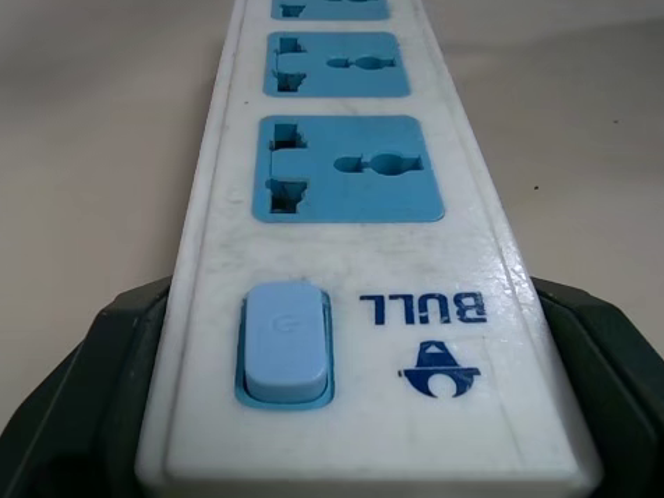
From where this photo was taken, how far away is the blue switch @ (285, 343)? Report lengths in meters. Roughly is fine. ~0.07 m
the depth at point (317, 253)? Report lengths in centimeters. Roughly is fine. ~9 cm
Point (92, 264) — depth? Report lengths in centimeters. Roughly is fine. ~12 cm
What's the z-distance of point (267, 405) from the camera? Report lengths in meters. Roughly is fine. ~0.07 m
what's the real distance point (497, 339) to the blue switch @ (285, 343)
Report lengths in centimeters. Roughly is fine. ~3 cm
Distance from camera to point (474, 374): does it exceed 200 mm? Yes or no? no
